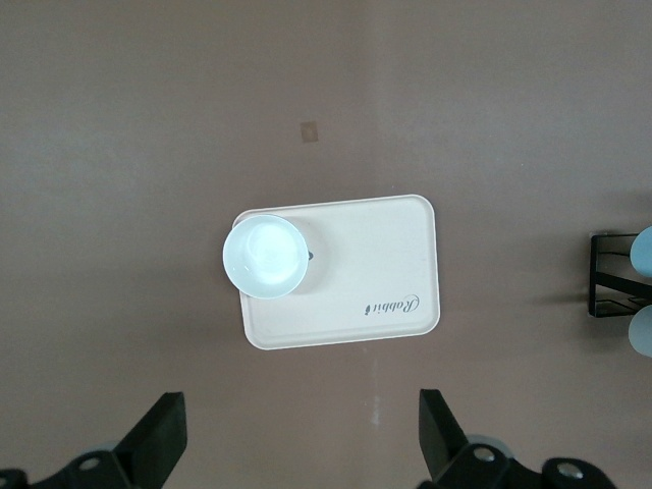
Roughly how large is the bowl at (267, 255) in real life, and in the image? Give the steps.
Real size ≈ 12.0 cm
Opposite edges: (223, 257), (309, 257)
Size in pixels = 309 − 223 = 86 px
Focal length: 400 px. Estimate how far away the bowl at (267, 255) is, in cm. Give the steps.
Depth = focal length × real size ÷ size in pixels = 400 × 12.0 ÷ 86 = 55.8 cm
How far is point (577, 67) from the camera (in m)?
0.579
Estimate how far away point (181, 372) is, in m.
0.632
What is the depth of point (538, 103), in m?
0.585
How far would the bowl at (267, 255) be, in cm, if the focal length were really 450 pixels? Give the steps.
Depth = focal length × real size ÷ size in pixels = 450 × 12.0 ÷ 86 = 62.8 cm
